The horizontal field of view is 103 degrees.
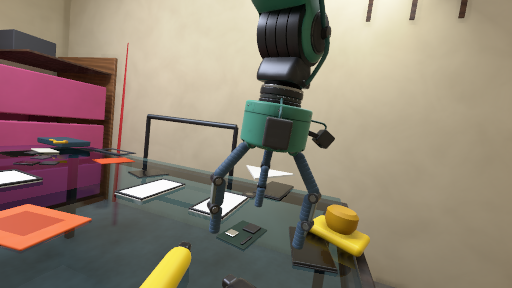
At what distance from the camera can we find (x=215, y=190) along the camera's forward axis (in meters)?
0.29

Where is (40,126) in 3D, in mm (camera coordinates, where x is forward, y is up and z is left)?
(1788, 152, 1867)

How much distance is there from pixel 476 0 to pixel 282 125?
2012mm

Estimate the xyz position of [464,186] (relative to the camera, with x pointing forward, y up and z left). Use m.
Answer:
(1.402, -0.289, -1.416)

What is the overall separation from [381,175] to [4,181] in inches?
79.05

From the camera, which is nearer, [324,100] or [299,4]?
[299,4]

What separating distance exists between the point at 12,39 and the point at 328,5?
8.806 feet

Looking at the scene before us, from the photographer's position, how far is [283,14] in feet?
0.84

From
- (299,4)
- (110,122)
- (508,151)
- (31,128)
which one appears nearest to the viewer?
(299,4)

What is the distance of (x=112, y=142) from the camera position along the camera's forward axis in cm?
241.1

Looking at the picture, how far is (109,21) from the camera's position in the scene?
7.738ft

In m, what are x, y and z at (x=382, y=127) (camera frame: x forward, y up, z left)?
(1.542, 0.123, -0.945)

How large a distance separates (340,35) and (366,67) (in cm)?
32.4

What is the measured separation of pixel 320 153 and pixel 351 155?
232 mm

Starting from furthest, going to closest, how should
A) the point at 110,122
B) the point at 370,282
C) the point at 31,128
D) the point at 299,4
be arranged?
the point at 110,122, the point at 31,128, the point at 370,282, the point at 299,4

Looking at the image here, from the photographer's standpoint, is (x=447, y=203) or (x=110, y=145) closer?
(x=447, y=203)

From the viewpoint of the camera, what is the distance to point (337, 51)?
162.0cm

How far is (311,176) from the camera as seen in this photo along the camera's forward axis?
0.28 metres

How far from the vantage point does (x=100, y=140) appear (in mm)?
2285

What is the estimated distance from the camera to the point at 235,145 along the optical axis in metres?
1.29

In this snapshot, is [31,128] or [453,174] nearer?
[453,174]

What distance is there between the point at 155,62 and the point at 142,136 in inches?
31.67

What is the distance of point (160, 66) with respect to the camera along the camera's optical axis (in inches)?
84.94
